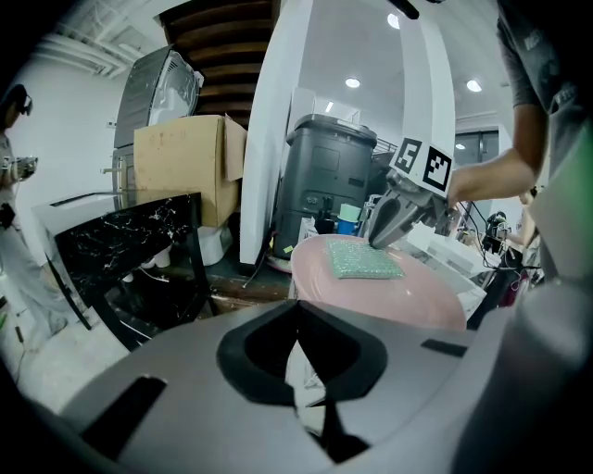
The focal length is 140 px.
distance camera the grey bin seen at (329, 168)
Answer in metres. Approximately 0.759 m.
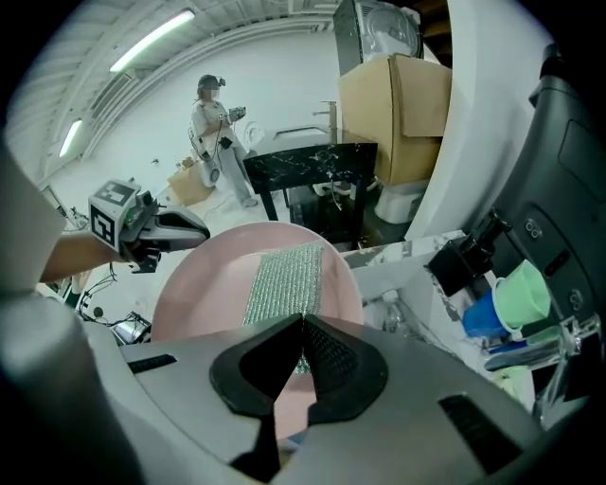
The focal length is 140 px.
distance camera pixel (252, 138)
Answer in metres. Approximately 2.201 m.
